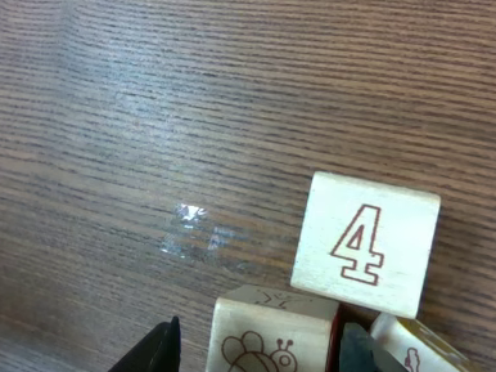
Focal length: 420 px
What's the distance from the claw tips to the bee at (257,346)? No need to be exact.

About 1 centimetre straight-line.

